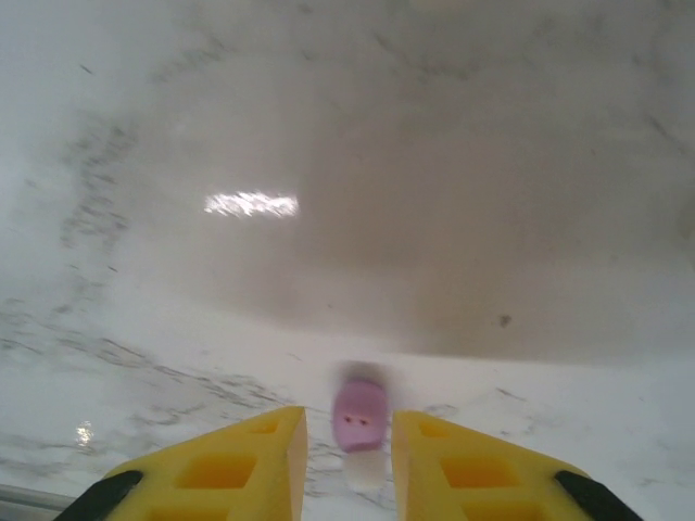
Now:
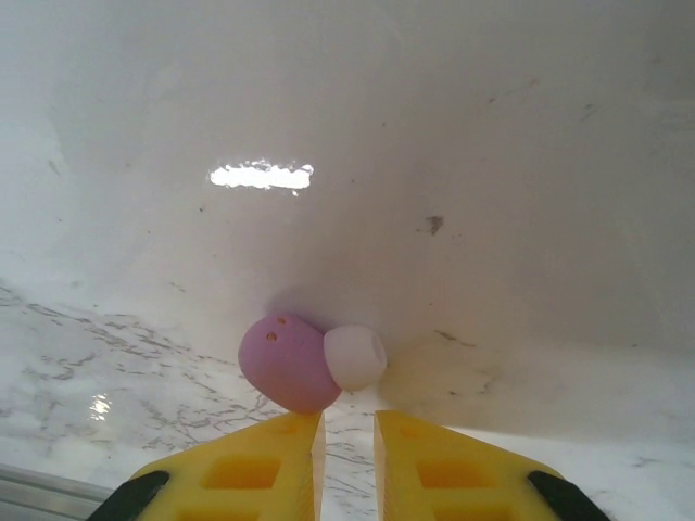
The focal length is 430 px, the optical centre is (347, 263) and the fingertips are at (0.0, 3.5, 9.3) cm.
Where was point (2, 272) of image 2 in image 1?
[141, 343]
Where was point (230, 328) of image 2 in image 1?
[326, 386]
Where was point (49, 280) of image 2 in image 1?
[182, 349]
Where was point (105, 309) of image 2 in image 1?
[226, 371]
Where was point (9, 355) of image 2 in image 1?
[122, 405]
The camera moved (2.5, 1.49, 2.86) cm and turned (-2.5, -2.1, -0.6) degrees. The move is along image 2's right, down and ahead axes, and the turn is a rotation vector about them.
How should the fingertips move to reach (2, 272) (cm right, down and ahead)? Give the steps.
Match in image 1: (141, 343)
Lens distortion: small
Corrected for the turn = (141, 343) rotated by (2.5, 2.1, 0.6) degrees = (161, 321)
Disparity in x = 161 − 2 = 159 px
Pixels from centre = 161 − 347 = -186 px
Depth = (focal length × move right − pixels from centre × move ahead) / disparity = (430 × 2.5 − (-186) × 2.86) / 159 = (1075 − (-531.96)) / 159 = 1606.96 / 159 = 10.1 cm
Right of the camera = (x − centre x) × depth / focal length = (2 − 347) × 10.1 / 430 = -8.1 cm
Down from the camera = (y − centre y) × depth / focal length = (272 − 263) × 10.1 / 430 = 0.2 cm
Offset = (right, down, depth) − fingertips = (-8.1, 0.2, 10.1) − (0.0, 3.5, 9.3) = (-8.1, -3.3, 0.8) cm
Is that point where the fingertips would close? no
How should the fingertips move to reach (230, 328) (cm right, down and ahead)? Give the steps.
Match in image 1: (326, 386)
Lens distortion: small
Corrected for the turn = (326, 386) rotated by (2.5, 2.1, 0.6) degrees = (341, 366)
Disparity in x = 341 − 230 = 111 px
Pixels from centre = 341 − 347 = -6 px
Depth = (focal length × move right − pixels from centre × move ahead) / disparity = (430 × 2.5 − (-6) × 2.86) / 111 = (1075 − (-17.16)) / 111 = 1092.16 / 111 = 9.8 cm
Right of the camera = (x − centre x) × depth / focal length = (230 − 347) × 9.8 / 430 = -2.7 cm
Down from the camera = (y − centre y) × depth / focal length = (328 − 263) × 9.8 / 430 = 1.5 cm
Offset = (right, down, depth) − fingertips = (-2.7, 1.5, 9.8) − (0.0, 3.5, 9.3) = (-2.7, -2.0, 0.5) cm
Is that point where the fingertips would close? maybe
